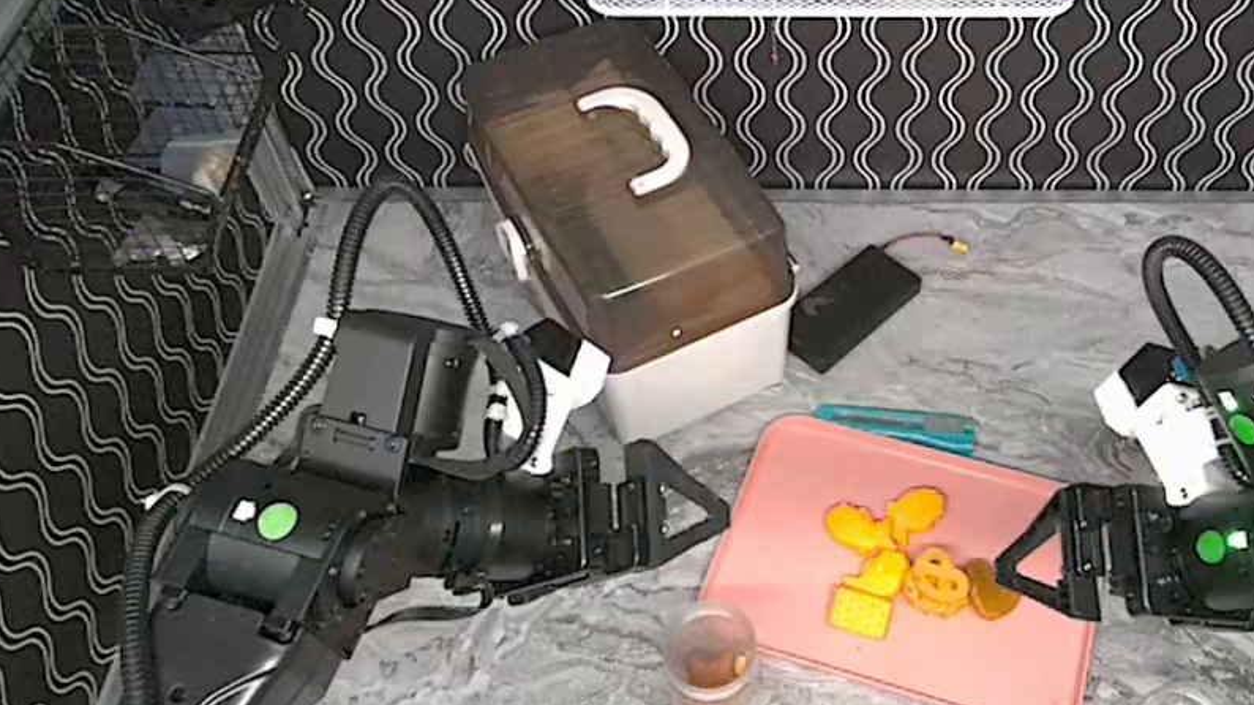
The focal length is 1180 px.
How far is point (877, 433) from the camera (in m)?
1.050
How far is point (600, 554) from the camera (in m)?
0.593
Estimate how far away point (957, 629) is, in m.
0.922
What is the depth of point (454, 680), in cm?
90.5
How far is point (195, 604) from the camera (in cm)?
46.0
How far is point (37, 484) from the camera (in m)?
0.858
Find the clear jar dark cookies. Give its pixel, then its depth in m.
(713, 658), 0.851 m
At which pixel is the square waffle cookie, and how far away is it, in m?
(848, 609), 0.927 m
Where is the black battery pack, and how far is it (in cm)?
(863, 291), 112.2 cm
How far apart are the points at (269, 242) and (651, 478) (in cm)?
82.6
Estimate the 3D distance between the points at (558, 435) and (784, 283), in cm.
37.5
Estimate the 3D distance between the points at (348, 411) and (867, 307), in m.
0.635
